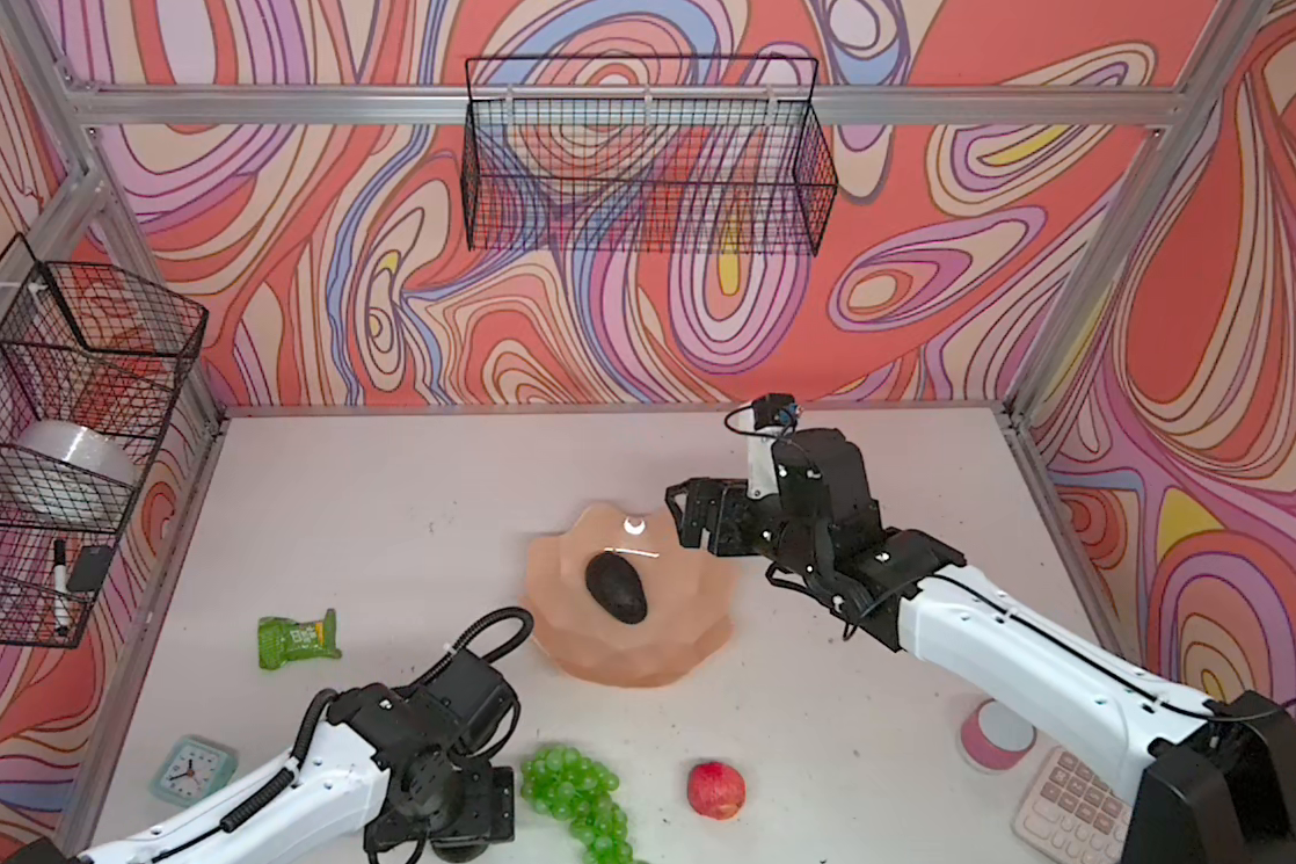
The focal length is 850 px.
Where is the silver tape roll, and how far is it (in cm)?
(51, 471), 70.8 cm
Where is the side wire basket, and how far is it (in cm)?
(4, 487), 72.6 cm
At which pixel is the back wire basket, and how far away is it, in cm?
(698, 155), 100.0 cm
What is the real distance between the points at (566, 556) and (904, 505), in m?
0.465
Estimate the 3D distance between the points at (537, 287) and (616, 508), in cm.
31.8
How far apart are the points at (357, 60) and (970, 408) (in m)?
0.968
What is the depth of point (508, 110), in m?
0.903
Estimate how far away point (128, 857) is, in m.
0.449
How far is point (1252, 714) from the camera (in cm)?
45.7
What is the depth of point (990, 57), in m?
0.915
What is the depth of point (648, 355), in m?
1.220
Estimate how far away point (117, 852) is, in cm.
44.9
